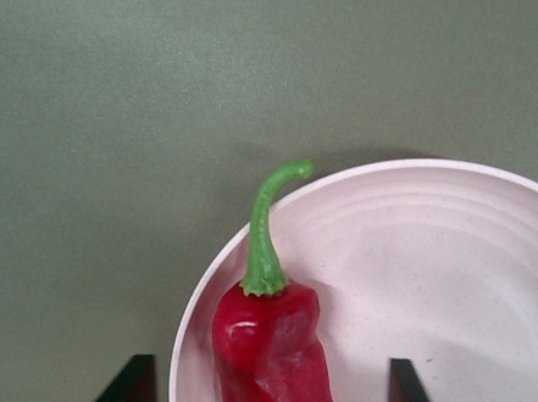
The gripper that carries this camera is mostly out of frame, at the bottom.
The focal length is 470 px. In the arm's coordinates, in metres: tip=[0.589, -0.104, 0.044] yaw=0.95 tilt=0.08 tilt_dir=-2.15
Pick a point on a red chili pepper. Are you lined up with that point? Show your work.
Red chili pepper: at (273, 385)
Going straight down, the gripper lands at: (274, 383)
Offset right in the image ≈ 0.000 m
Offset up in the image ≈ -0.001 m
Image right, in the arm's axes = (cos(yaw), sin(yaw)) = (cos(0.95), sin(0.95)) = (0.582, 0.813)
Image up, in the arm's axes = (-sin(yaw), cos(yaw)) = (-0.813, 0.582)
Move = offset right * image right + offset up * image up = 0.000 * (0.582, 0.813) + (-0.001) * (-0.813, 0.582) = (0.001, -0.001) m
Goal = tip + move = (0.589, -0.104) + (0.001, -0.001) = (0.590, -0.105) m
Distance to move = sqrt(0.001^2 + (-0.001)^2) = 0.001 m
Lined up (within 0.02 m)? 0.001 < 0.02, so yes
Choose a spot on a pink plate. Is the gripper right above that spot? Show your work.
Pink plate: at (517, 318)
Going straight down, the gripper lands at: (274, 383)
Offset right in the image ≈ 0.100 m
Offset up in the image ≈ 0.012 m
Image right, in the arm's axes = (cos(yaw), sin(yaw)) = (cos(0.95), sin(0.95)) = (0.582, 0.813)
Image up, in the arm's axes = (-sin(yaw), cos(yaw)) = (-0.813, 0.582)
Move = offset right * image right + offset up * image up = 0.100 * (0.582, 0.813) + 0.012 * (-0.813, 0.582) = (0.048, 0.088) m
Goal = tip + move = (0.589, -0.104) + (0.048, 0.088) = (0.637, -0.016) m
Distance to move = sqrt(0.048^2 + 0.088^2) = 0.100 m
Lined up (within 0.02 m)? 0.100 >= 0.02, so no
